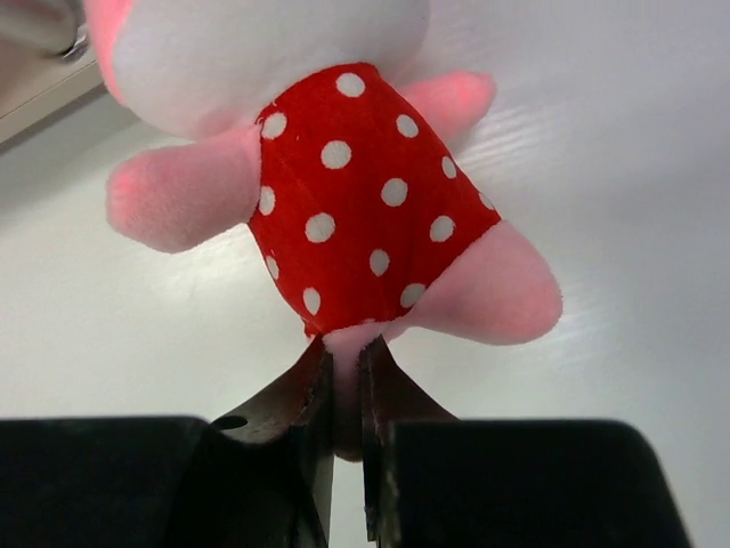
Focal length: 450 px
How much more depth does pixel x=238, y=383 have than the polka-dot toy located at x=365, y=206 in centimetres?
roughly 15.1cm
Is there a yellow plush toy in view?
no
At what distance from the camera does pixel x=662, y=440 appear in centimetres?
roughly 23.3cm
